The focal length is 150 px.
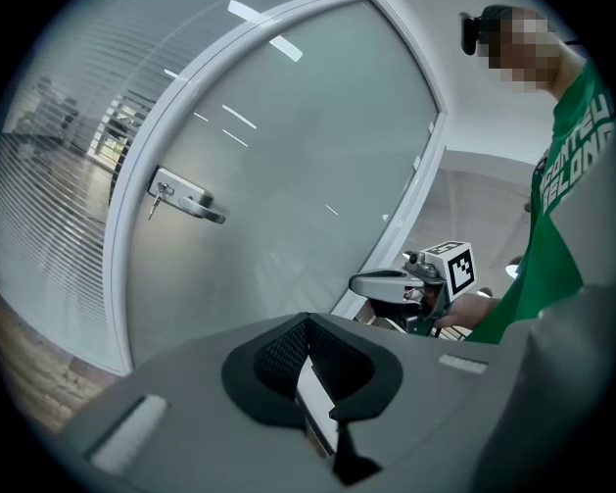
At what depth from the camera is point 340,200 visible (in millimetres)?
536

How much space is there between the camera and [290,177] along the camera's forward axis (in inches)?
16.62

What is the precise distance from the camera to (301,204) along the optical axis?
47.3 centimetres

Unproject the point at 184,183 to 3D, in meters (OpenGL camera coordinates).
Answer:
(-0.312, 0.156, -0.293)

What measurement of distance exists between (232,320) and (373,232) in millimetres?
745

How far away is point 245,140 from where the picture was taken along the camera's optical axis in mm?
324

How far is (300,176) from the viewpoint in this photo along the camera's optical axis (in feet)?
1.422

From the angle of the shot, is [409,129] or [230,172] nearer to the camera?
[230,172]

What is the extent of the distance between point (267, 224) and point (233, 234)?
4.25 inches

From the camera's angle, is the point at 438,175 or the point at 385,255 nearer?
the point at 385,255

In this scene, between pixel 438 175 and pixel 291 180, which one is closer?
pixel 291 180

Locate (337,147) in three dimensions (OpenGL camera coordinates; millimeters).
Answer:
(101, 340, -444)

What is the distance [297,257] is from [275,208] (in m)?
0.200

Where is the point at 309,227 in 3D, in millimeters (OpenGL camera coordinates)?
(7, 67, -524)

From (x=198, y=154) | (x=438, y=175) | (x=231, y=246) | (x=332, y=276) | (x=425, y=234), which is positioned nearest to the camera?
(x=198, y=154)

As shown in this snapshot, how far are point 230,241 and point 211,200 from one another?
0.433ft

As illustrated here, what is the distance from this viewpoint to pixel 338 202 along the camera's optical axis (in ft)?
1.758

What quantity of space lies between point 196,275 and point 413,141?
116.2cm

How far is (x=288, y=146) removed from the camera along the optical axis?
14.90 inches

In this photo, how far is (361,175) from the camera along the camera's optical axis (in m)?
0.537

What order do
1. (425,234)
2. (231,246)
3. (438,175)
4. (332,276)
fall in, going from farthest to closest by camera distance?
(425,234) > (438,175) > (332,276) > (231,246)

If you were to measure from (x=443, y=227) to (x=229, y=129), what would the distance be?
16.976ft

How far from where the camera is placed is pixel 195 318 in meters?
0.449
